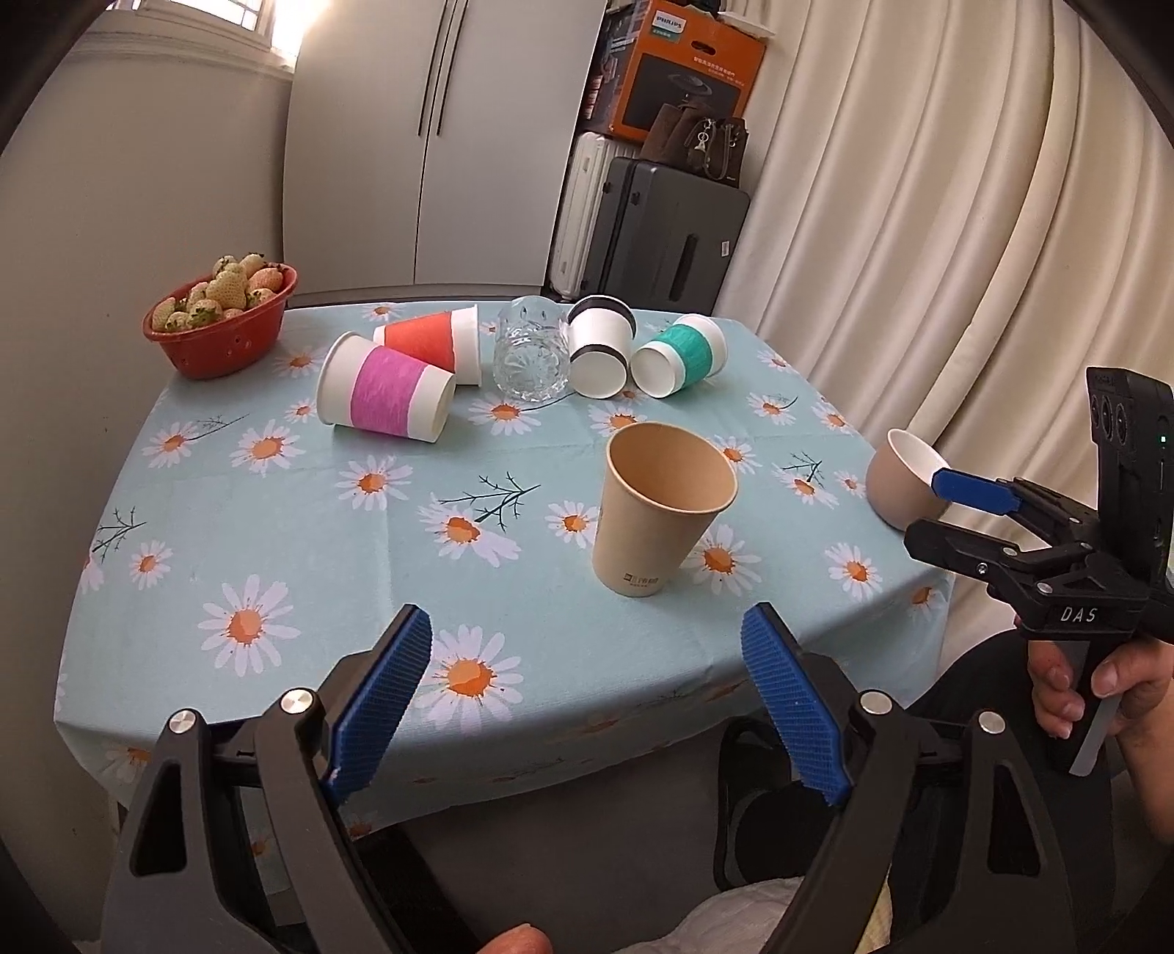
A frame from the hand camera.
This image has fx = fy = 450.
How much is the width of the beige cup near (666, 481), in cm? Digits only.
5.9

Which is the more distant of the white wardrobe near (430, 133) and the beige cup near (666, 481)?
white wardrobe

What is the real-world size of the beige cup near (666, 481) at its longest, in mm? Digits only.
99

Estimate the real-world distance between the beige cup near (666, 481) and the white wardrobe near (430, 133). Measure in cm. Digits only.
154.0

